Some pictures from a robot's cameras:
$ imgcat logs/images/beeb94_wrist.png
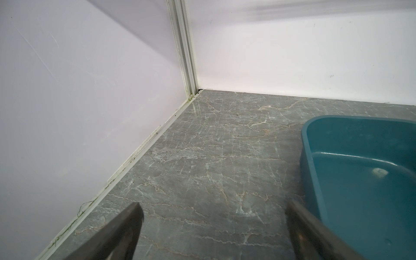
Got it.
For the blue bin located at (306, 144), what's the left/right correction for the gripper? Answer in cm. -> right 11.7 cm
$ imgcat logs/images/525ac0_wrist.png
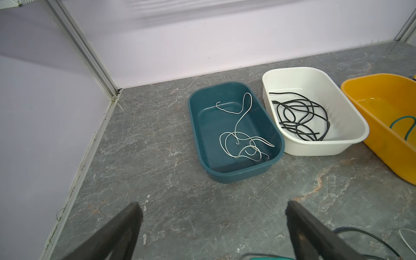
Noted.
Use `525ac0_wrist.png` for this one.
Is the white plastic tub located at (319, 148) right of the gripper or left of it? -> right
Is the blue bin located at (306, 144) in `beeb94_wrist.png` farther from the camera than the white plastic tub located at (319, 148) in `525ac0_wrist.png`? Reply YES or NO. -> NO
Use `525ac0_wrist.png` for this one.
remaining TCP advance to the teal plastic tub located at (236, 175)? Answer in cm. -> 12.6 cm
